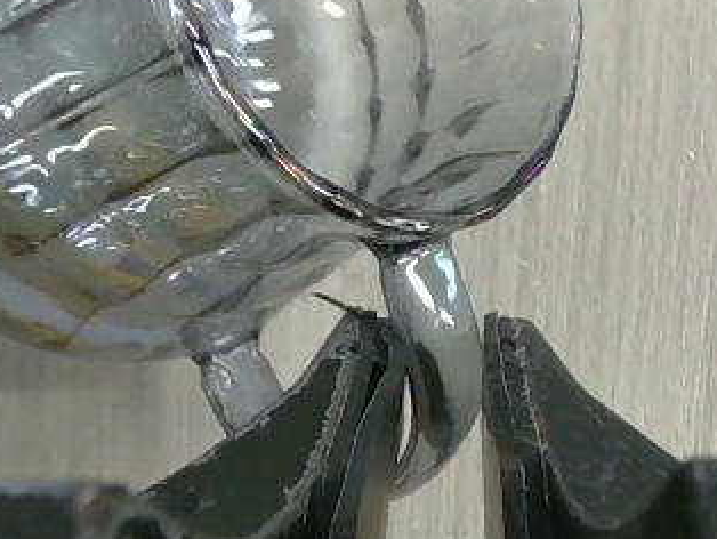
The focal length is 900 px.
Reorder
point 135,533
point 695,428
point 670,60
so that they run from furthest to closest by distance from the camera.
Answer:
point 695,428 > point 670,60 > point 135,533

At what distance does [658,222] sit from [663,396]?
0.198ft

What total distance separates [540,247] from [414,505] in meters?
0.08

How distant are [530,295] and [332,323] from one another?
0.07 meters

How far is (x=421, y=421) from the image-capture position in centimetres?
13.0

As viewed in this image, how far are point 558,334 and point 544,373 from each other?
6.53 inches

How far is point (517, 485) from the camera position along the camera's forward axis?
79 mm

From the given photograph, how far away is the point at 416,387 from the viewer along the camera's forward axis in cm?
12.8

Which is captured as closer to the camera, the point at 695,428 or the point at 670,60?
the point at 670,60

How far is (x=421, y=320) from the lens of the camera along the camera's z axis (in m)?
0.12

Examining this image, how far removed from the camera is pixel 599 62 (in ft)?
0.86

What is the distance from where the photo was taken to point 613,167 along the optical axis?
10.68 inches

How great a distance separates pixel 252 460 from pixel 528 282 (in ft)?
0.61

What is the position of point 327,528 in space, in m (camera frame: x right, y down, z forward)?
(-0.002, 0.018, 0.065)

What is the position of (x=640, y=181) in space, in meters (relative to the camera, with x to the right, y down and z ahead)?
(0.090, -0.028, 0.277)

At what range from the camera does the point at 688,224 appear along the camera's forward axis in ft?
0.95

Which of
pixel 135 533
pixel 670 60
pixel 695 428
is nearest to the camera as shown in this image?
pixel 135 533

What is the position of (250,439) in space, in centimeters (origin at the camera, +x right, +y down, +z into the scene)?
(-1.1, 1.7, 9.4)

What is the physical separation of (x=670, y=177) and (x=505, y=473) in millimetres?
225

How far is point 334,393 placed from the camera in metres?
0.10

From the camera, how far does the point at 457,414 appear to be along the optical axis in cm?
12.8
